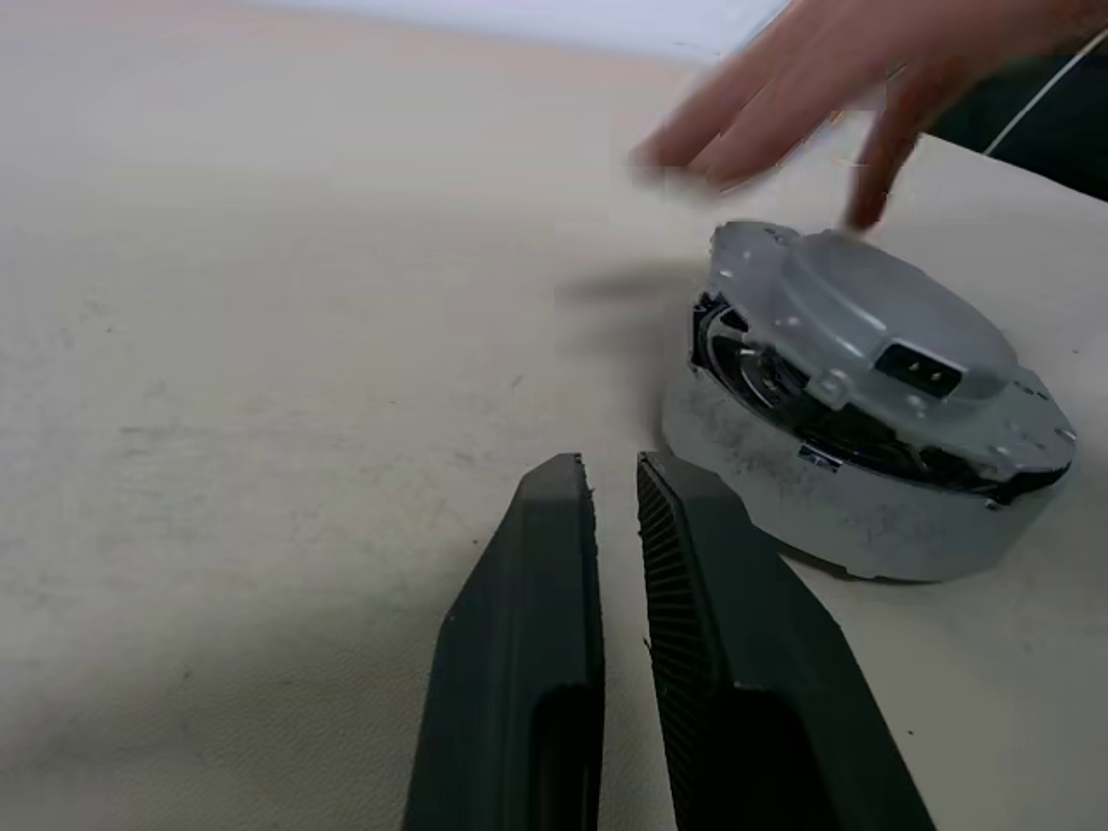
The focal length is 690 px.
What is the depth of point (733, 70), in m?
0.18
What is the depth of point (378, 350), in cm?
18.0
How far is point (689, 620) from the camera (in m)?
0.07
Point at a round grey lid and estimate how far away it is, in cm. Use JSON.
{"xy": [873, 322], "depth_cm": 13.6}
